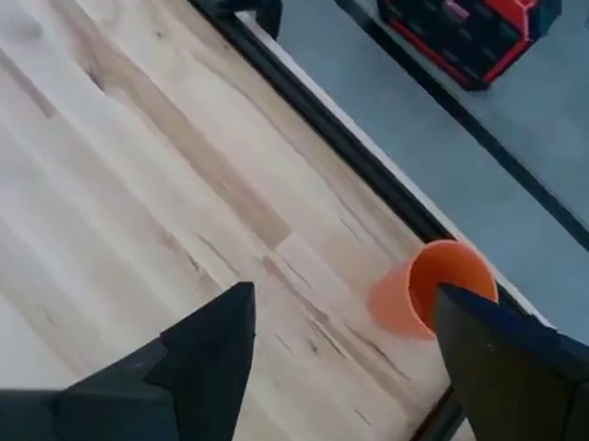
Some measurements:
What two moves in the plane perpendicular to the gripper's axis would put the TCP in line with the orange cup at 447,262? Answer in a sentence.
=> Move 103 millimetres right and 91 millimetres down.
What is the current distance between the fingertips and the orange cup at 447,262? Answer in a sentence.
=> The gap is 259 millimetres.
